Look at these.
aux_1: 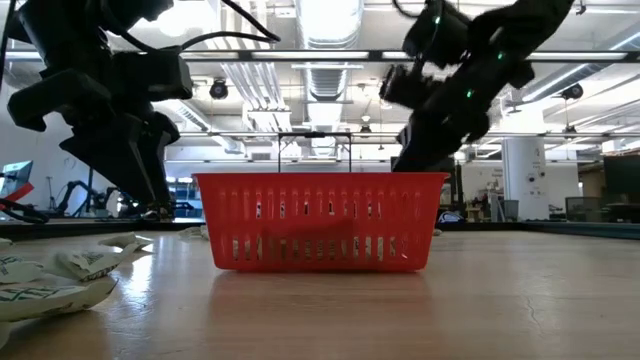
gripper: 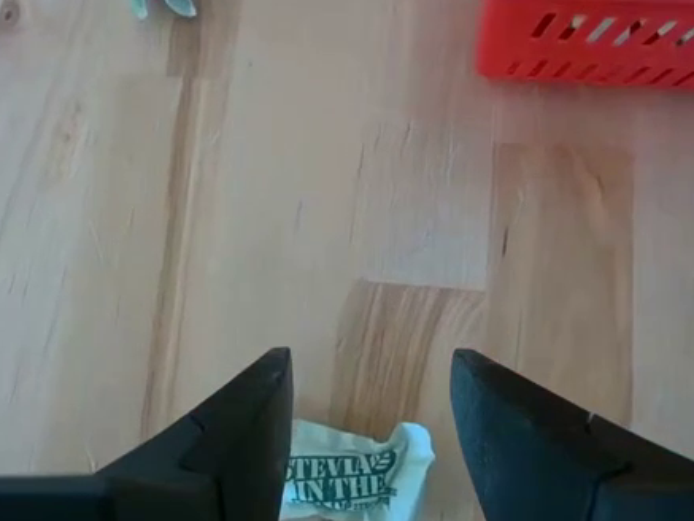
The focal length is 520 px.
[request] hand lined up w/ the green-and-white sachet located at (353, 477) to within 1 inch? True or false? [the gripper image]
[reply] false
